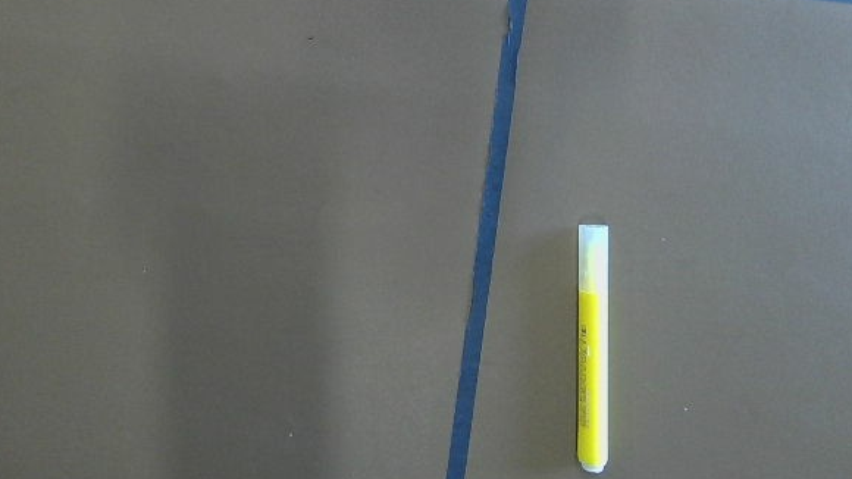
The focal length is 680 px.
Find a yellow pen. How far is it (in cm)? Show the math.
Location: (594, 235)
Opposite edges: (592, 225), (592, 472)
Apparent size = 472 − 225 = 247 px
Real size ≈ 13.4 cm
Distance from the camera = focal length × real size ÷ apparent size = 680 × 13.4 ÷ 247 = 36.9 cm
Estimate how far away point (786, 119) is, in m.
0.372
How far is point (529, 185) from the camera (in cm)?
37.3
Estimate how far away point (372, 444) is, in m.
0.376
